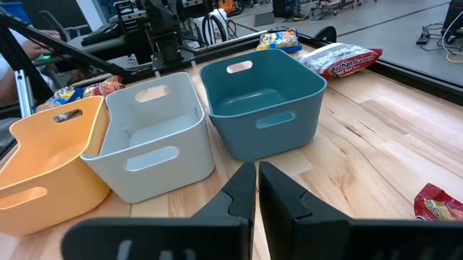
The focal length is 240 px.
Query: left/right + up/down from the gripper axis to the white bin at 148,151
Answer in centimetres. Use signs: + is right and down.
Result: -9.9, 4.6
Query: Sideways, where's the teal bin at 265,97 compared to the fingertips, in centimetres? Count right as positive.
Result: 4.6
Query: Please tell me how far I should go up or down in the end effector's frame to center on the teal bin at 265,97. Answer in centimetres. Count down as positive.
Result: 4.0
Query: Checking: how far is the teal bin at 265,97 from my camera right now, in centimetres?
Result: 45.0
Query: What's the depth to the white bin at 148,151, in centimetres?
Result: 24.0
